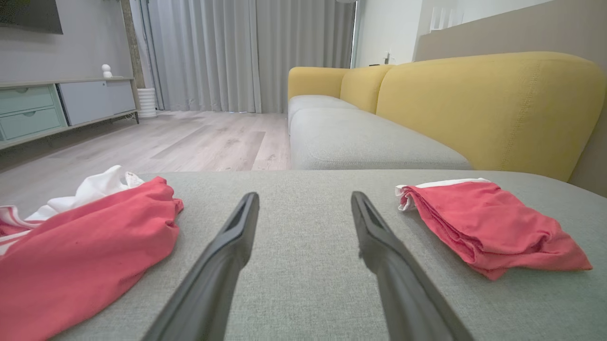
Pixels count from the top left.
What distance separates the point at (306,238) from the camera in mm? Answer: about 278mm
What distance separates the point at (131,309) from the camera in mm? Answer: about 186mm
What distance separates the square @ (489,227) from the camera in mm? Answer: about 242mm
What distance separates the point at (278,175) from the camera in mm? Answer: about 452mm
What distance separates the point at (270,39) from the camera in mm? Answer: about 3276mm
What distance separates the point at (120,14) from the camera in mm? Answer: about 2637mm
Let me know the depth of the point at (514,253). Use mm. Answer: about 215mm
